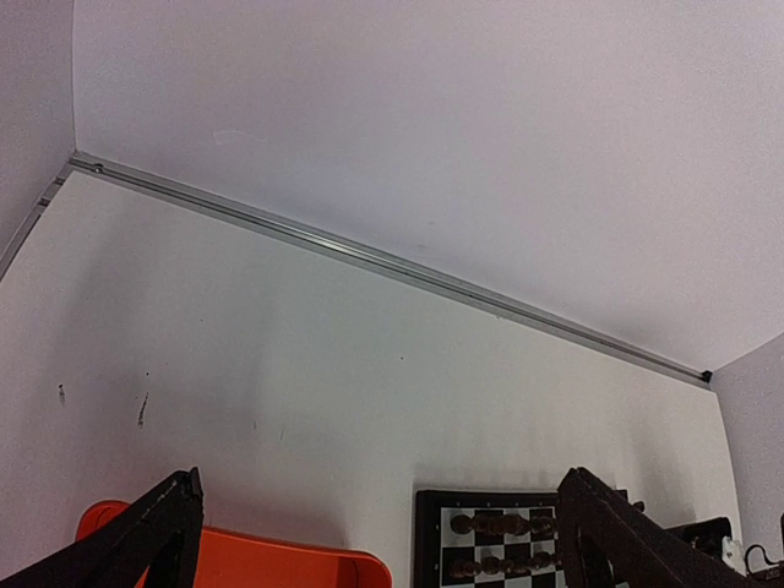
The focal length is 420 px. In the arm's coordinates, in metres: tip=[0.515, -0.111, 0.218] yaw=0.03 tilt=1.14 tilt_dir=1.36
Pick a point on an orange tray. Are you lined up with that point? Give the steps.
Orange tray: at (235, 560)
Where the gripper would land, going straight down: (238, 527)
Error right in the picture ~ -0.001 m
Error up in the picture ~ -0.024 m
Picture right, in the arm's axes = (cos(yaw), sin(yaw)) = (cos(0.03), sin(0.03)) = (1.000, 0.030)
Picture up, in the arm's axes = (-sin(yaw), cos(yaw)) = (-0.030, 1.000)
Move = error right * picture right + error up * picture up = -0.001 * (1.000, 0.030) + (-0.024) * (-0.030, 1.000) = (0.000, -0.024) m
Goal = tip + move = (0.515, -0.111) + (0.000, -0.024) = (0.515, -0.135) m
Distance to move = sqrt(0.000**2 + (-0.024)**2) = 0.024 m
Lined up (within 0.02 m)? 0.024 >= 0.02, so no
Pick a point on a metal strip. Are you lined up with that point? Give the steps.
Metal strip: at (194, 199)
Where the gripper would land, going straight down: (238, 527)
Error right in the picture ~ -0.096 m
Error up in the picture ~ 0.283 m
Picture right, in the arm's axes = (cos(yaw), sin(yaw)) = (cos(0.03), sin(0.03)) = (1.000, 0.030)
Picture up, in the arm's axes = (-sin(yaw), cos(yaw)) = (-0.030, 1.000)
Move = error right * picture right + error up * picture up = -0.096 * (1.000, 0.030) + 0.283 * (-0.030, 1.000) = (-0.104, 0.280) m
Goal = tip + move = (0.515, -0.111) + (-0.104, 0.280) = (0.411, 0.169) m
Distance to move = sqrt((-0.104)**2 + 0.280**2) = 0.299 m
Lined up (within 0.02 m)? 0.299 >= 0.02, so no
